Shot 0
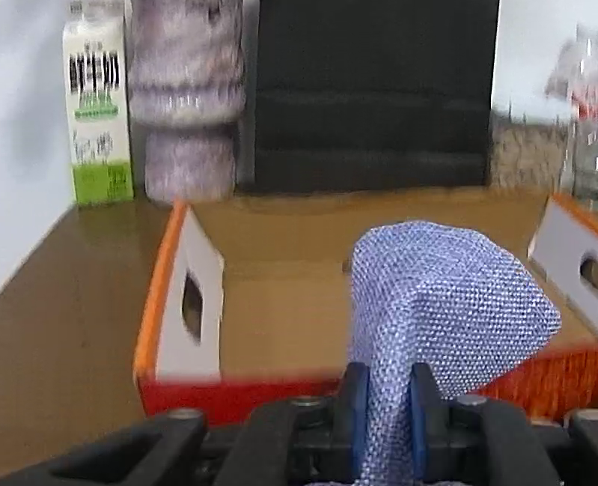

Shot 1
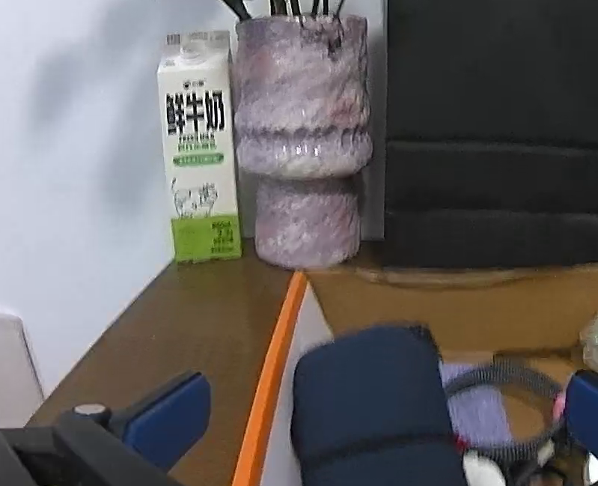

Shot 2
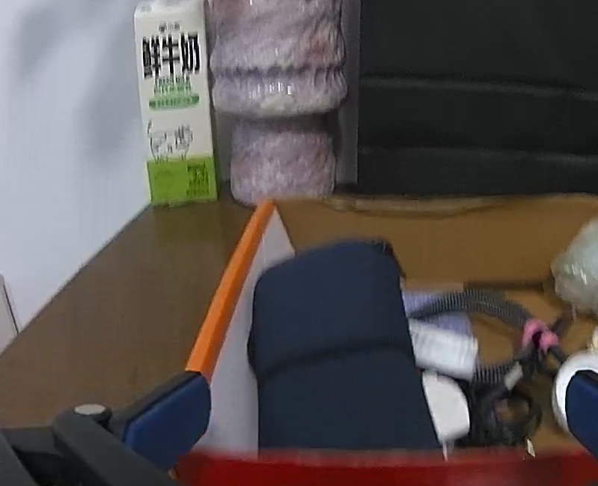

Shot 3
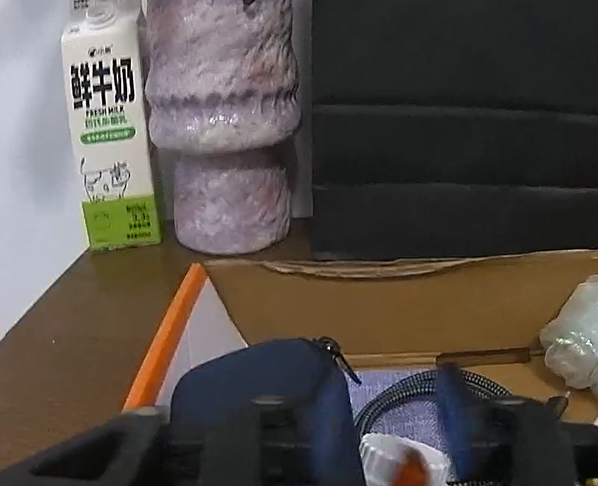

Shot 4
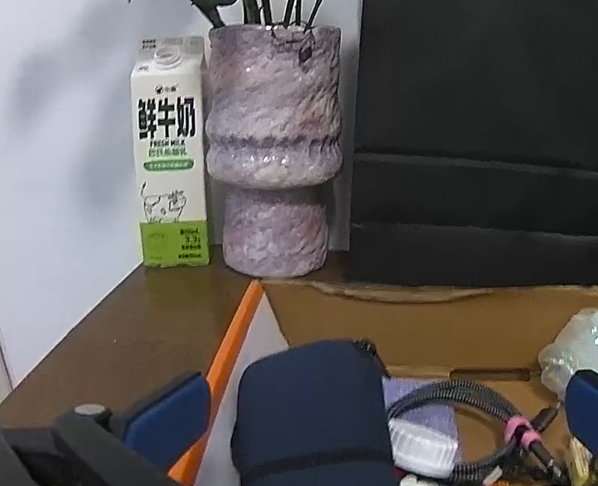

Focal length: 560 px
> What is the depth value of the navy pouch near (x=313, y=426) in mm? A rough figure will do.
235 millimetres
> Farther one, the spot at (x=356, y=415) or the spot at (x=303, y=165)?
the spot at (x=303, y=165)
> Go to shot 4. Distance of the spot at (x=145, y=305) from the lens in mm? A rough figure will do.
507 millimetres
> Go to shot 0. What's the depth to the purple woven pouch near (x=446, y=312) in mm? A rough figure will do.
158 millimetres
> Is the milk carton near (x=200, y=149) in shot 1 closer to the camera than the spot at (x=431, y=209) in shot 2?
no
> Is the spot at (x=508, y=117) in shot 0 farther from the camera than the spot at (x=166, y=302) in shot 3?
yes
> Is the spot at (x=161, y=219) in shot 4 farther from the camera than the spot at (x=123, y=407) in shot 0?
yes
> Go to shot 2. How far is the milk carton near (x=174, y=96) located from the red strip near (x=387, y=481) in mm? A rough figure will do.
470 millimetres
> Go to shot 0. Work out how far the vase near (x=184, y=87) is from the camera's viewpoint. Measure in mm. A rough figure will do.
564 millimetres
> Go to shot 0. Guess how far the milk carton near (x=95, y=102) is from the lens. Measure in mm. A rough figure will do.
598 millimetres
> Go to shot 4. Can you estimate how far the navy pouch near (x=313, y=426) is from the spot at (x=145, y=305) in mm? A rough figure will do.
311 millimetres
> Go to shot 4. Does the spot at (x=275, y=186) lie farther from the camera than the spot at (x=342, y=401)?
yes
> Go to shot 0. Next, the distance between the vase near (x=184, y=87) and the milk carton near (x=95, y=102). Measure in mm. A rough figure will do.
119 millimetres
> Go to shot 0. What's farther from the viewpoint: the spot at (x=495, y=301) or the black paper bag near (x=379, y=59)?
the black paper bag near (x=379, y=59)
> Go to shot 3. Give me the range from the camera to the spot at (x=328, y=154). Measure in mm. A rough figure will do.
442 millimetres
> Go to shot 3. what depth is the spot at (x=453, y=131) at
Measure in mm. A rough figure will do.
424 millimetres
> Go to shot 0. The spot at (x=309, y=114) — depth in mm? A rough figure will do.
589 millimetres
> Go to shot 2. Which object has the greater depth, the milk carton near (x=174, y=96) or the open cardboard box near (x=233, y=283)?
the milk carton
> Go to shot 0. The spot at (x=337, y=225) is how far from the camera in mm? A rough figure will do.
474 millimetres
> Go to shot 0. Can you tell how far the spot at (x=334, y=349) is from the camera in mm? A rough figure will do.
385 millimetres
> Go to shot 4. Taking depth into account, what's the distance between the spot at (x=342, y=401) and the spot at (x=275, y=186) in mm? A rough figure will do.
296 millimetres
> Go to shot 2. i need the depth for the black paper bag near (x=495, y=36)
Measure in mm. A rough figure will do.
453 millimetres
